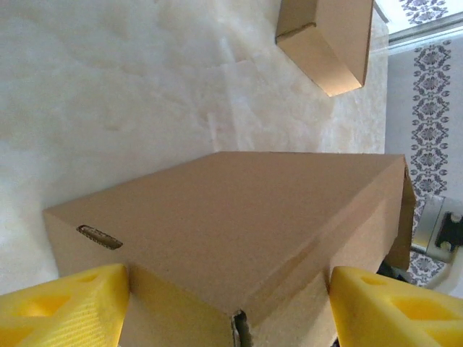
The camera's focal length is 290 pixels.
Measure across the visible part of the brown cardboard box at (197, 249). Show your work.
Real span: about 19.1 cm
Edges: (53, 249), (389, 249)
Span in the image = 389 - 53 = 336 px
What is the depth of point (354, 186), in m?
0.130
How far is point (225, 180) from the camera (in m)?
0.172
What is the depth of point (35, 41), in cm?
16.6
